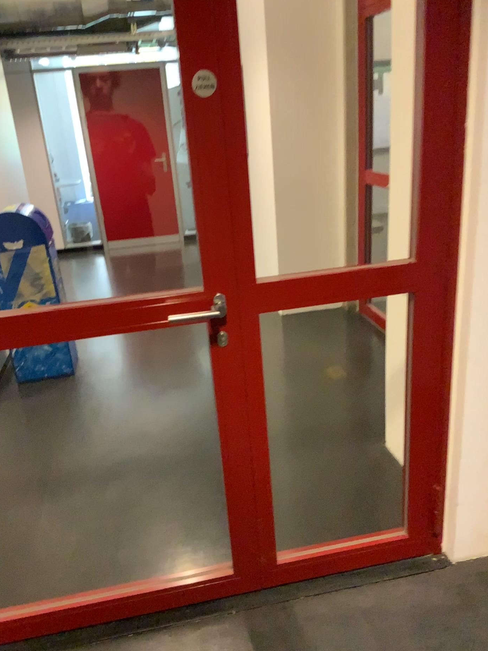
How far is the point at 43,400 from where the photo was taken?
11.3ft

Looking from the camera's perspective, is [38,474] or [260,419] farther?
[38,474]

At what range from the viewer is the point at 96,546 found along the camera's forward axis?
7.28 ft

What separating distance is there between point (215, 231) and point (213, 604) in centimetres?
126

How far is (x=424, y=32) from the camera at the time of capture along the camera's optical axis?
4.76 feet

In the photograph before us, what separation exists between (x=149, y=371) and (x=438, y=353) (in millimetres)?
2340

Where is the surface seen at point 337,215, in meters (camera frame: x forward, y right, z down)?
(4.30, 0.71, -0.84)

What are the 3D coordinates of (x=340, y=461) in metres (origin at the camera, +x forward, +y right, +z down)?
(2.63, 0.45, 0.63)

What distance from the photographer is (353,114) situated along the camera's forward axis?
4018 mm

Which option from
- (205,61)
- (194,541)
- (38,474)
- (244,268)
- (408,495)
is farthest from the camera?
(38,474)

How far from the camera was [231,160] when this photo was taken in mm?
1434

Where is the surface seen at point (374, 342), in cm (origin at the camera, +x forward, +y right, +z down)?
(390, 90, 12)

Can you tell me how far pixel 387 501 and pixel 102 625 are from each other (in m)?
1.19

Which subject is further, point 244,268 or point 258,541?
point 258,541

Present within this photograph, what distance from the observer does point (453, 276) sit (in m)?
1.68

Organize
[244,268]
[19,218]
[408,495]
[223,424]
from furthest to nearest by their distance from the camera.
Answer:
[19,218] → [408,495] → [223,424] → [244,268]

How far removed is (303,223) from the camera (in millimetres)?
4284

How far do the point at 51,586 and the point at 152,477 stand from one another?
0.69 metres

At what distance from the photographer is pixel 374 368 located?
353cm

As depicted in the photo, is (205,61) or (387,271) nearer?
(205,61)

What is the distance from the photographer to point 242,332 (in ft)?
5.30

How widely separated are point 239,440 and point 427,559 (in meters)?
0.87

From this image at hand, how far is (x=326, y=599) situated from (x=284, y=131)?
3.20m
